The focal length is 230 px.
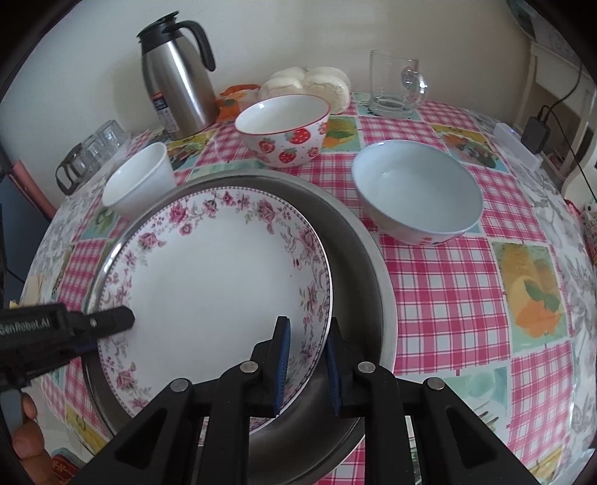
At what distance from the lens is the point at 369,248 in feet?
0.42

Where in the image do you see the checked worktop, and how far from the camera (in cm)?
(447, 291), 16.7 cm

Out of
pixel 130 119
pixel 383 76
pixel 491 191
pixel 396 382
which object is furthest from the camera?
pixel 130 119

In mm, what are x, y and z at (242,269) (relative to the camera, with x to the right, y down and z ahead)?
(-44, 4, 165)

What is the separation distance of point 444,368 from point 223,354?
0.16 meters

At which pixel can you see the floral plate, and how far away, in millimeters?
(216,284), 164 millimeters

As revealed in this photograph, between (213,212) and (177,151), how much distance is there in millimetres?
284

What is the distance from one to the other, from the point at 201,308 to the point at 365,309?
117 millimetres

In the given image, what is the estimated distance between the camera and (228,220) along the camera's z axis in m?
0.18

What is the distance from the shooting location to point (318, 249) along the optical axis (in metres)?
0.13

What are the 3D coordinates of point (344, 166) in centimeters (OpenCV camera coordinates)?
(5.1, -11.6, 25.5)

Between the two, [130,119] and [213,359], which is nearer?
[213,359]

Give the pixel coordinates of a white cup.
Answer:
(140, 179)

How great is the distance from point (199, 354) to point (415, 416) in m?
0.14

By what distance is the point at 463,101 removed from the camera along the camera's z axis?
1.158 ft

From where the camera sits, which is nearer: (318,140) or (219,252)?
(219,252)

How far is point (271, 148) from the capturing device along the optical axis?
223 mm

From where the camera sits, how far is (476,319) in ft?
0.49

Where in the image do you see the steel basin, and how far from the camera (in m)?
[354,261], 0.130 m

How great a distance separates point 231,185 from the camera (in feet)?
0.56

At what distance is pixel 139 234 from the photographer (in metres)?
0.16
